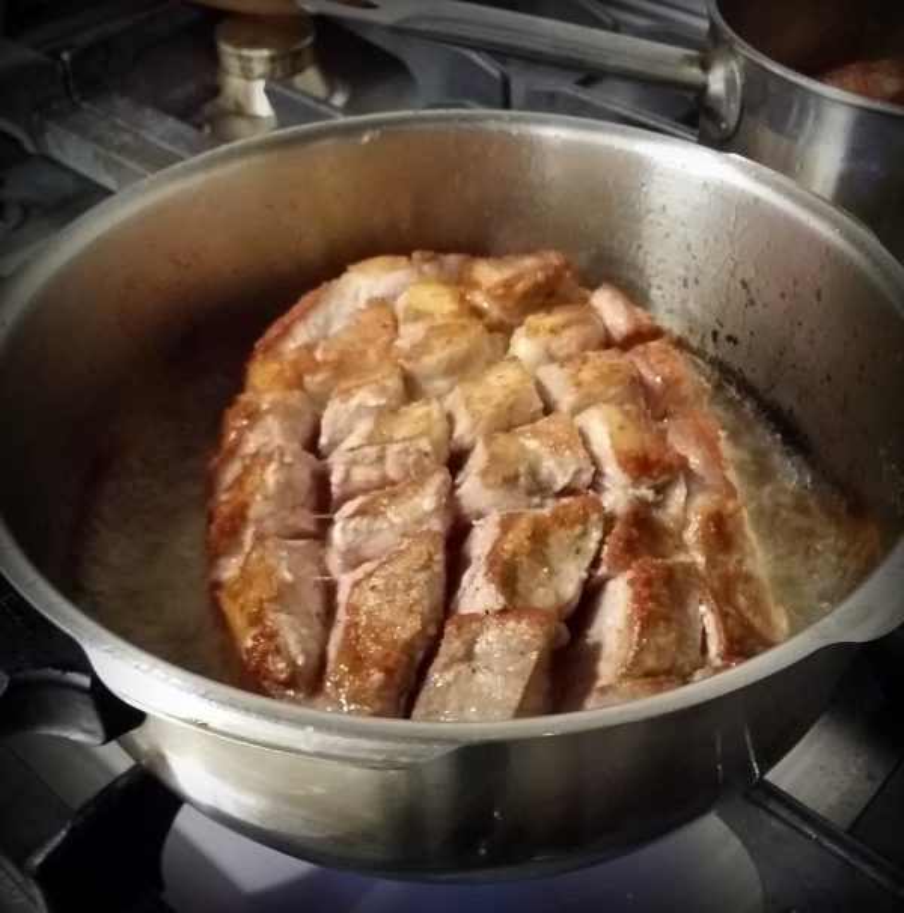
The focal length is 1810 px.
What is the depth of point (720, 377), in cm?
67.3
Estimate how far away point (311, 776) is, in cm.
48.7
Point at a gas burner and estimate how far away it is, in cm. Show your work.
Location: (264, 70)
Edge pixels: (211, 131), (312, 20)
Apparent size = √((312 - 211)² + (131 - 20)²) = 150 px
Physical size ≈ 6.7 cm
Depth = focal length × physical size / apparent size = 1810 × 6.7 / 150 = 80.8 cm
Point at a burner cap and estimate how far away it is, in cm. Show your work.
Location: (265, 45)
Edge pixels: (217, 48), (312, 44)
Apparent size = √((312 - 217)² + (48 - 44)²) = 95 px
Physical size ≈ 4.2 cm
Depth = focal length × physical size / apparent size = 1810 × 4.2 / 95 = 80.0 cm
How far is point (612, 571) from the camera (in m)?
0.575
